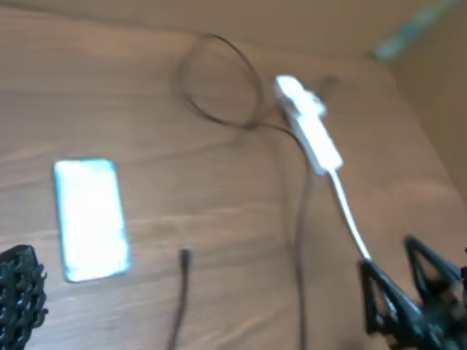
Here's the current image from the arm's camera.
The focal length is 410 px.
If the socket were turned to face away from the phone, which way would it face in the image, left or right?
right
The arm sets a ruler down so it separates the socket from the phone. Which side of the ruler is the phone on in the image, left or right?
left
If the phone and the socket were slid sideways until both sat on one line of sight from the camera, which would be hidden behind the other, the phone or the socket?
the socket
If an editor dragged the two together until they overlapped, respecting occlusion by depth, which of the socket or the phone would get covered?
the socket
